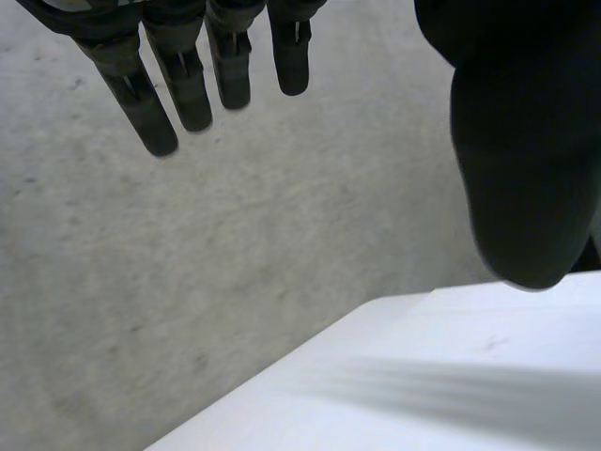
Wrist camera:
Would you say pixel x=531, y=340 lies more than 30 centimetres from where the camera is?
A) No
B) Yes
B
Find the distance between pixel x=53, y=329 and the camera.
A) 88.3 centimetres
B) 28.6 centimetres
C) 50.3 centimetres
C
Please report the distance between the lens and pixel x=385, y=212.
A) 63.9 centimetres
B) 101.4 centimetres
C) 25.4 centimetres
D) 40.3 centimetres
B
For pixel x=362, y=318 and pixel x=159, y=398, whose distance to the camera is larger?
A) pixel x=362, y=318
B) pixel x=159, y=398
A
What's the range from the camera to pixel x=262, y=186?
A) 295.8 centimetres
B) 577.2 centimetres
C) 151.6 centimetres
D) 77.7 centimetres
D
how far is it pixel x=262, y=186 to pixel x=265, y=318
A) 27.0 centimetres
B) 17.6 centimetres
A
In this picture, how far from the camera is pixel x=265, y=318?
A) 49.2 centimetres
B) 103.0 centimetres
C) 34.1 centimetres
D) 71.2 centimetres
D
